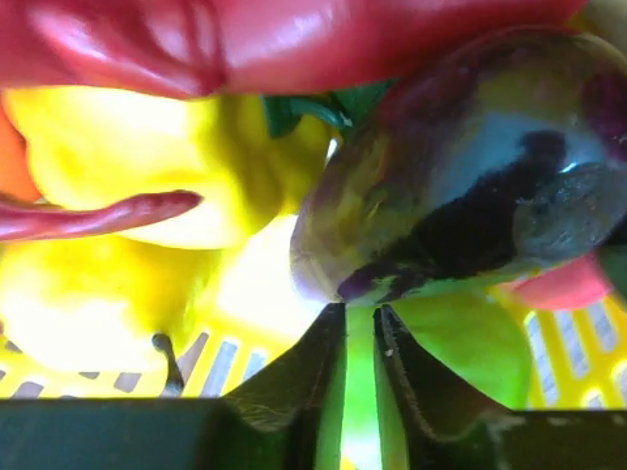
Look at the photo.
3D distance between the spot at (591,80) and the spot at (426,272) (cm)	4.2
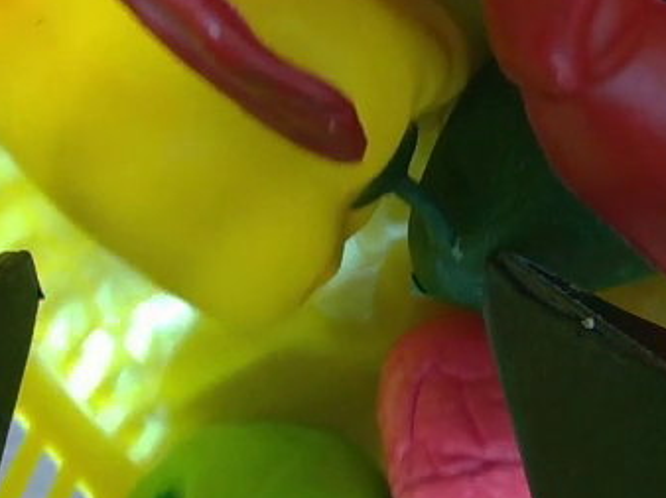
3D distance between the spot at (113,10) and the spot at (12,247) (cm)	10.4
